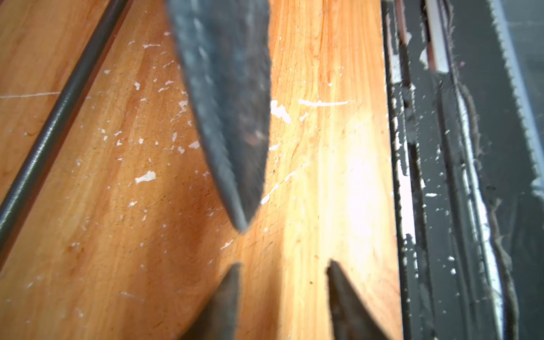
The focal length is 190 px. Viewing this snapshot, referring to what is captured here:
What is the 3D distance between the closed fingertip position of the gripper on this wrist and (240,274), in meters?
0.07

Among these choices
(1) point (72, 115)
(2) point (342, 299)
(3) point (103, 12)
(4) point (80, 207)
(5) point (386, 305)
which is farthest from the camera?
(3) point (103, 12)

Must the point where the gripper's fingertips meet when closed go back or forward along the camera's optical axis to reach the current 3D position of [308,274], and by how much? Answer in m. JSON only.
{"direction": "forward", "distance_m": 0.059}

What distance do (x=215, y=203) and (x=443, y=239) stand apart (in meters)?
0.20

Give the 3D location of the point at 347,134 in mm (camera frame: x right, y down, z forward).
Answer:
(70, -27, 186)

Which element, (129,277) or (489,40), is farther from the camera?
(489,40)

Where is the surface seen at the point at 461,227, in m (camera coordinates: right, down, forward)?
(0.157, 0.050, 0.161)

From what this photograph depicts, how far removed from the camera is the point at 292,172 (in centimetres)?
17.8

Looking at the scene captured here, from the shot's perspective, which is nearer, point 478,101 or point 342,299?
point 342,299

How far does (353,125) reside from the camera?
0.618 ft

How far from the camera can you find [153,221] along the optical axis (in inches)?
6.72

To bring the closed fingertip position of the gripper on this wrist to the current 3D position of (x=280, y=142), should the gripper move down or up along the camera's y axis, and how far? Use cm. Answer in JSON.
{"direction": "up", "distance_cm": 7.1}

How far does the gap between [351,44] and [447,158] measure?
0.483 ft

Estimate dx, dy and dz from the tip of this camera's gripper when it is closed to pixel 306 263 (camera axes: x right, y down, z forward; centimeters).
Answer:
(2.6, 2.6, 6.1)

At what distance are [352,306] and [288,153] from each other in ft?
0.43

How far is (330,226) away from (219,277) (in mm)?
100

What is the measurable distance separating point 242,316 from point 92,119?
23.5cm

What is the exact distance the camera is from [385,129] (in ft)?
0.61

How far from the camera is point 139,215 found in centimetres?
17.2

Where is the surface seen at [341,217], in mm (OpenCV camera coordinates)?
(57, 43, 165)

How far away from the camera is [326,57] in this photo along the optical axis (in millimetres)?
212

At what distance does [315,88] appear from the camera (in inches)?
7.93

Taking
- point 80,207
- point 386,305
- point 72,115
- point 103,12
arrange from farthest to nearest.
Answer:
point 103,12 → point 72,115 → point 80,207 → point 386,305

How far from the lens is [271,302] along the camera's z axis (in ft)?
0.49

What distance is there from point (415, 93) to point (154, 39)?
0.30 metres

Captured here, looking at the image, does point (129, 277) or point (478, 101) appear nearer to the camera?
point (129, 277)

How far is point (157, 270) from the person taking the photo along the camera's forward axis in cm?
15.9
